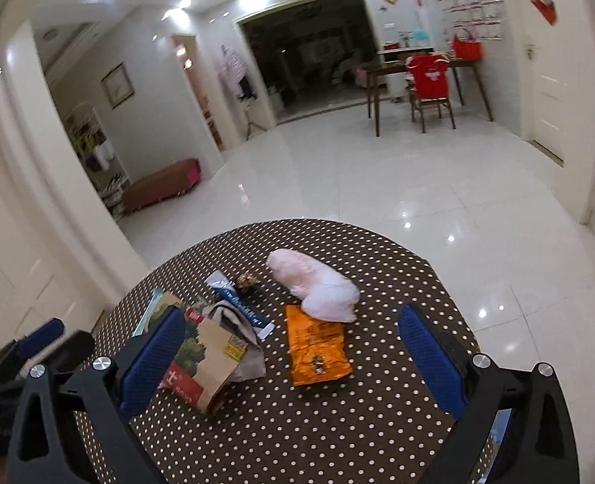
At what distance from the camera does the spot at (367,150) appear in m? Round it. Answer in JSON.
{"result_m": 2.4}
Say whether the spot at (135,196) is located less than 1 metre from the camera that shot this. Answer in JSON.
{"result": false}
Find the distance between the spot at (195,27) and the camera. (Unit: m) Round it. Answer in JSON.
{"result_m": 3.0}
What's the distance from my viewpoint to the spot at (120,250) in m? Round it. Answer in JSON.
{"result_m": 1.6}
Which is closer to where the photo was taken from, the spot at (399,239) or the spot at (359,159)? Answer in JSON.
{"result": "spot at (399,239)"}
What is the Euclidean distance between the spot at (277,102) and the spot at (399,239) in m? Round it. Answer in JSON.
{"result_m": 4.2}
